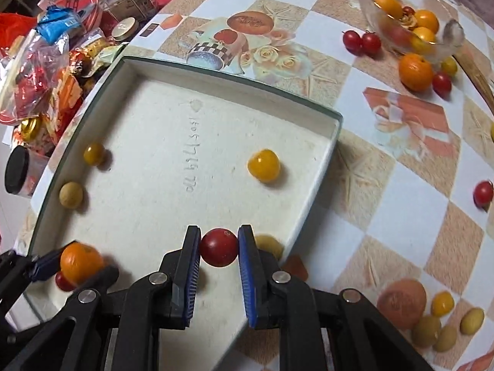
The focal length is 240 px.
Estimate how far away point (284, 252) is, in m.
0.129
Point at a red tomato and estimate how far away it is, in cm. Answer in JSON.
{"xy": [220, 247], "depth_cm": 10.7}
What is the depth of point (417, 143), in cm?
14.2
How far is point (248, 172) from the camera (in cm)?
17.3
